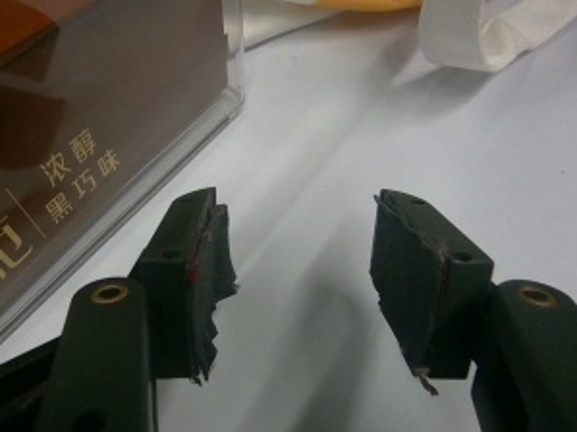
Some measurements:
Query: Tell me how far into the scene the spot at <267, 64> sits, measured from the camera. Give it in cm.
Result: 17 cm.
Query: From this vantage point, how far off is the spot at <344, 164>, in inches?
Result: 6 in.
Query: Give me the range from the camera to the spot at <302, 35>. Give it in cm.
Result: 18 cm.
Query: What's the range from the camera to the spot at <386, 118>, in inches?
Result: 6 in.
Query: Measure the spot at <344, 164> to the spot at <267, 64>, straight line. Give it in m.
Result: 0.06 m.
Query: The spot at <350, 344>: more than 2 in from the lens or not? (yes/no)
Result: Yes.
